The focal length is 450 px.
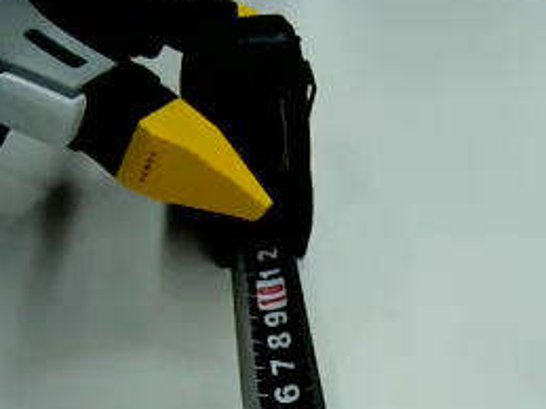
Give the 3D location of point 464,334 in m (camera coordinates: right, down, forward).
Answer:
(0.068, 0.044, 0.143)

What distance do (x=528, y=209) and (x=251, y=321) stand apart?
0.453 ft

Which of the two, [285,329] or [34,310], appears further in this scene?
[34,310]

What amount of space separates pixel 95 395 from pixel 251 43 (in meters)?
0.139

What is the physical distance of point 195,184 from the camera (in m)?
0.147

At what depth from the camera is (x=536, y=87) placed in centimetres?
27.6

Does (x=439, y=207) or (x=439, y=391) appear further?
(x=439, y=207)

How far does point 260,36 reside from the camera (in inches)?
6.34

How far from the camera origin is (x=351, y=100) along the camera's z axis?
269 millimetres

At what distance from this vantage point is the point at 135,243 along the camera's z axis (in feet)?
0.650

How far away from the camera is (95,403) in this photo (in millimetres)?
140

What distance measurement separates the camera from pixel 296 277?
16.3 cm

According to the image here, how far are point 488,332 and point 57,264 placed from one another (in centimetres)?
19.0

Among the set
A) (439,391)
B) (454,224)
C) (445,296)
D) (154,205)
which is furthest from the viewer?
(154,205)

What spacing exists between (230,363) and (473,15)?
404mm

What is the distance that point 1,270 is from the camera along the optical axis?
0.203 meters

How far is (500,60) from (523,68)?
0.019 metres

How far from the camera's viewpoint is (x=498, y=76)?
0.286 m

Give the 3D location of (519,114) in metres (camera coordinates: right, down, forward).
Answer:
(0.149, -0.066, 0.248)

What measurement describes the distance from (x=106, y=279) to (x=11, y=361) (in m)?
0.056

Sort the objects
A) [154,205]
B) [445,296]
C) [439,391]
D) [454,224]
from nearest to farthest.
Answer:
[439,391] → [445,296] → [454,224] → [154,205]

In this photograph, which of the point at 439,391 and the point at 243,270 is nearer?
the point at 439,391

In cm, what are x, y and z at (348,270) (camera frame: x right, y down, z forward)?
(2.9, 2.6, 17.0)
